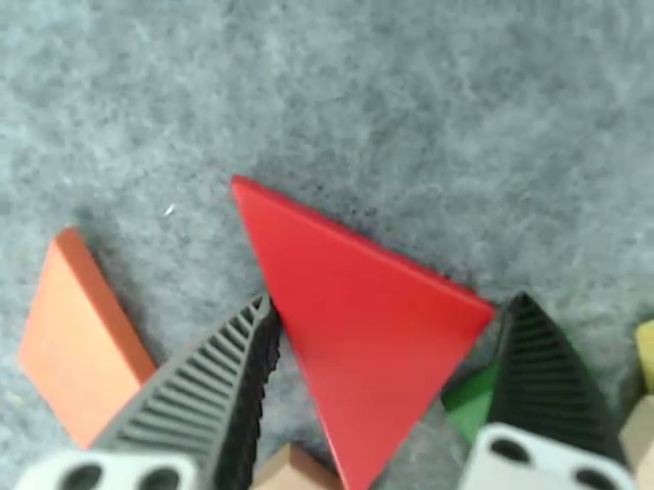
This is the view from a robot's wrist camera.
the red triangle at (367, 328) depth from viewpoint: 112 millimetres
depth to pixel (591, 78): 98 millimetres
lens-to-pixel (422, 356) distance: 114 millimetres
pixel (409, 386) distance from lens: 118 millimetres
Euclidean distance pixel (409, 386) to the red triangle at (367, 328): 20 millimetres
sensor-to-pixel (336, 334) distance: 113 millimetres
depth to pixel (389, 102): 98 millimetres
pixel (422, 356) → pixel (328, 86) length: 67 millimetres
